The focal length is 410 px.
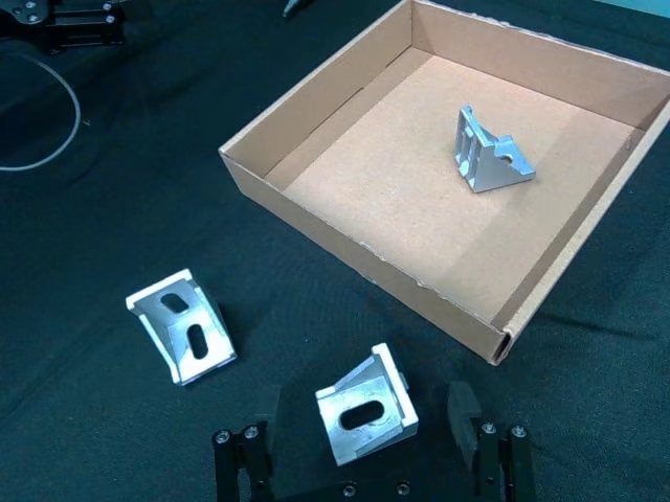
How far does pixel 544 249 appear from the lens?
0.233 meters

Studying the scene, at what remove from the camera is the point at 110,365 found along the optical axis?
23.6cm

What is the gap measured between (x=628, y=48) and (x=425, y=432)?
0.327 meters

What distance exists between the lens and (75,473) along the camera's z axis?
0.207 m

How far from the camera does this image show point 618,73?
0.851 feet

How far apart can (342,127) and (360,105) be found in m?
0.027

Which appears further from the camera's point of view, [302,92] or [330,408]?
[302,92]

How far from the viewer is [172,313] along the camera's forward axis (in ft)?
0.744

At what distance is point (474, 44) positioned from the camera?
0.311 meters

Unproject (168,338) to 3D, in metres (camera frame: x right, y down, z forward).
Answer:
(-0.091, 0.047, 0.225)

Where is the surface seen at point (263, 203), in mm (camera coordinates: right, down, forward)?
(-48, -32, 276)

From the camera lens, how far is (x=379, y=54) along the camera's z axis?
0.323m

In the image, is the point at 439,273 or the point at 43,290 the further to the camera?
the point at 43,290

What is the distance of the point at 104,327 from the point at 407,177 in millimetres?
214

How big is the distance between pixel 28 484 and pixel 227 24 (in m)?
0.406

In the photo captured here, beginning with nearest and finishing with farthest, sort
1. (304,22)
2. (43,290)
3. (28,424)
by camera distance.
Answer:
(28,424)
(43,290)
(304,22)

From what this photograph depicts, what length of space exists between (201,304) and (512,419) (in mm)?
170

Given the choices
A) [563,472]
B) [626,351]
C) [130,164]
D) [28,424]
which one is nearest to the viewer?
[563,472]

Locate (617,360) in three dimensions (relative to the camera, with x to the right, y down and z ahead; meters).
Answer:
(0.138, 0.053, 0.199)

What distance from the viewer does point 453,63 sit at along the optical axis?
332mm

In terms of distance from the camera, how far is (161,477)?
0.658 ft

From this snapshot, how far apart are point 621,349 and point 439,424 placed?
9.8 cm
